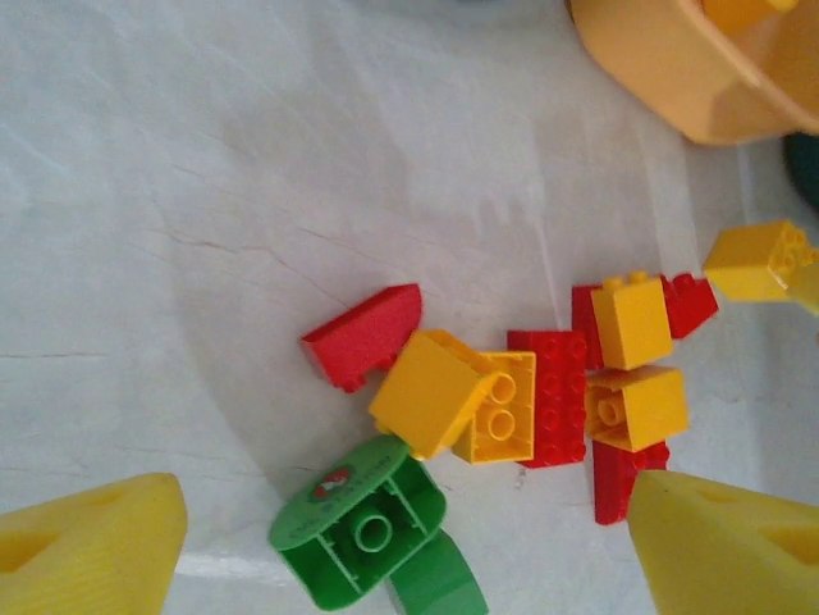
The approach depth from the fingertips to the glossy red sloped brick at [689, 295] is about 0.159 metres.
In the photo, the glossy red sloped brick at [689, 295] is found to the right of the gripper.
Measured left/right from the fingertips, the round-ended green lego at [374, 509] sits 0.011 metres to the left.
Distance from the claw tips to the red lego at [362, 340] is estimated at 0.098 metres.
Ignoring sideways offset, the round-ended green lego at [374, 509] is ahead of the fingertips along the gripper's axis by 0.063 metres.
